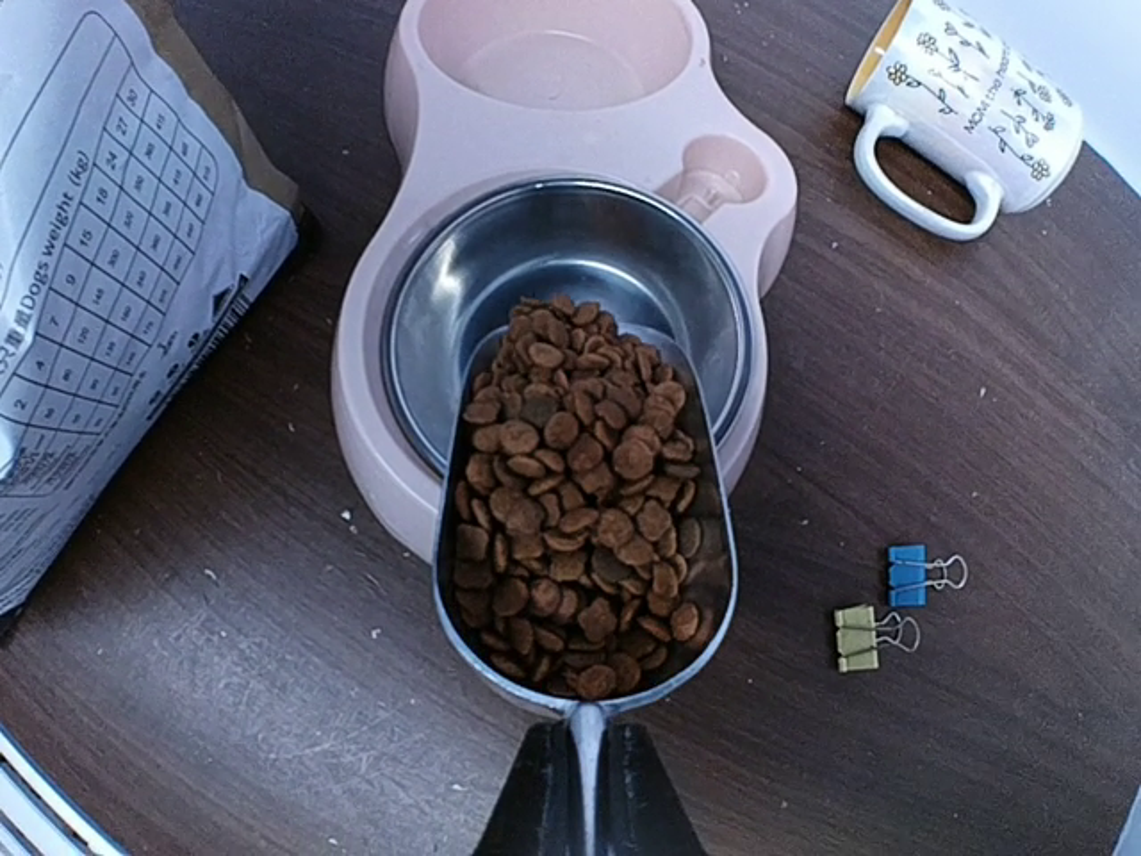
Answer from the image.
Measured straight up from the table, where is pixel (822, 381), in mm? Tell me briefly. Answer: It's 0 mm up.
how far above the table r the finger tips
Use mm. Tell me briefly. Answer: The drop is 118 mm.
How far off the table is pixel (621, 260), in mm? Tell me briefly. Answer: Its height is 39 mm.
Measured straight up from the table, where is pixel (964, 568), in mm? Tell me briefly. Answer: It's 0 mm up.
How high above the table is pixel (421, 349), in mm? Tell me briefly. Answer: It's 41 mm up.
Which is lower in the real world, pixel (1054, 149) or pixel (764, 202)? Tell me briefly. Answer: Pixel (764, 202) is lower.
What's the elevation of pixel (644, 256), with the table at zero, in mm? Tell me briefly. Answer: It's 43 mm up.
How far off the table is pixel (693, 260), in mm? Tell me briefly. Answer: It's 51 mm up.
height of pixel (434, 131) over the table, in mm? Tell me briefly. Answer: Its height is 51 mm.
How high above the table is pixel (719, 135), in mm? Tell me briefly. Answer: Its height is 50 mm.
